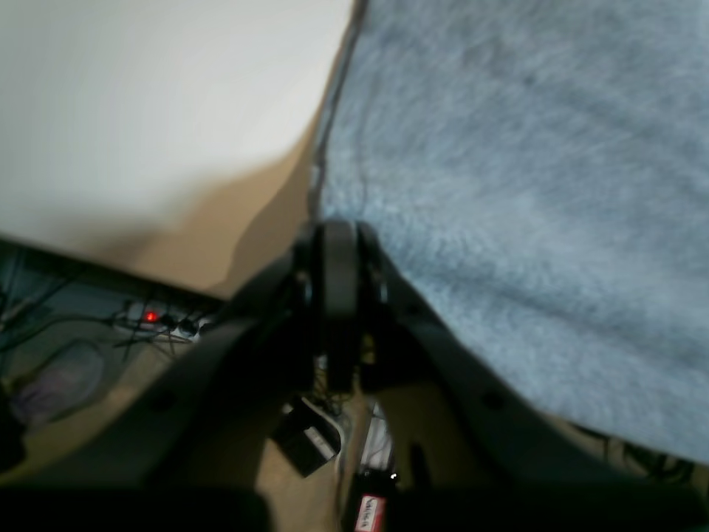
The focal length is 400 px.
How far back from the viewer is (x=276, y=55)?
6.72 inches

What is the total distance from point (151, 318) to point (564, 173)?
32.01 inches

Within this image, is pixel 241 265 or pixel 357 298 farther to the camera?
pixel 241 265

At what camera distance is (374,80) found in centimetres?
17.6

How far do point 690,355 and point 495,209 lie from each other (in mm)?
124

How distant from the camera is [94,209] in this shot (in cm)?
15.7

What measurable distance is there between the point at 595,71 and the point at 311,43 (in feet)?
0.444

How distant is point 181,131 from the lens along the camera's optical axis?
164 mm

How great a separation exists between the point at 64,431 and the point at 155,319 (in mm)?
308

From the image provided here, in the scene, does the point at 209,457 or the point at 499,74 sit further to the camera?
the point at 499,74

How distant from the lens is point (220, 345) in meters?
0.073

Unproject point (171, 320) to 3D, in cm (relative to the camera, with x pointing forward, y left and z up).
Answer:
(80.8, 37.9, -11.2)

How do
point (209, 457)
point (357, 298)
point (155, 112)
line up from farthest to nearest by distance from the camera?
point (155, 112) → point (357, 298) → point (209, 457)

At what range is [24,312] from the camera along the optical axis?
0.766 meters

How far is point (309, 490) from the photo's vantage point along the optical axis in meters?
0.898

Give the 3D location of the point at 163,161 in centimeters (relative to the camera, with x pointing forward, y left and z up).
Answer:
(16.2, 7.9, 4.3)

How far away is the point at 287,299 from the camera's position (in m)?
0.091

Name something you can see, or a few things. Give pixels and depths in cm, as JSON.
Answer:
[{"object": "t-shirt", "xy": [552, 184], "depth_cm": 19.6}, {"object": "table", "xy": [73, 110], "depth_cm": 15.7}]
